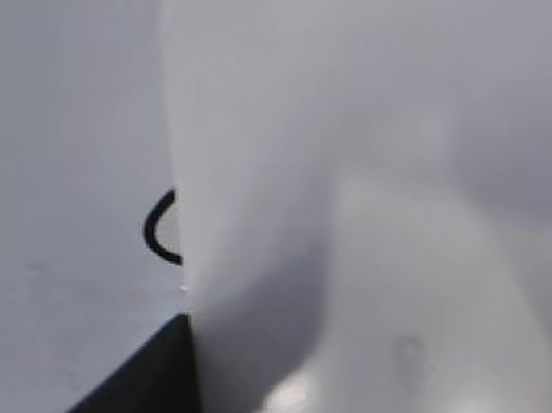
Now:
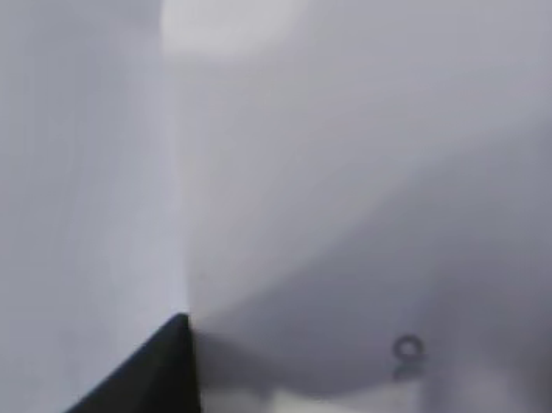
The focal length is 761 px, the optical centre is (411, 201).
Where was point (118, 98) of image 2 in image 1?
out of view
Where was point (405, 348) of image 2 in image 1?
moved
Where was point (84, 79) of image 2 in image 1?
out of view
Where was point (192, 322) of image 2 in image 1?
on the gripper
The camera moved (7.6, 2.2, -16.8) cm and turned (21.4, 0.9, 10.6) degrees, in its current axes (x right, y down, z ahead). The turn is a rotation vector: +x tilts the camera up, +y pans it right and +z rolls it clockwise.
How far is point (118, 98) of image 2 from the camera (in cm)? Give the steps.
Match in image 1: out of view, so can't triangulate
Depth: about 30.1 cm
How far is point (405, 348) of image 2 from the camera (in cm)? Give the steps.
Match in image 1: it moved, so can't triangulate
Depth: about 11.2 cm
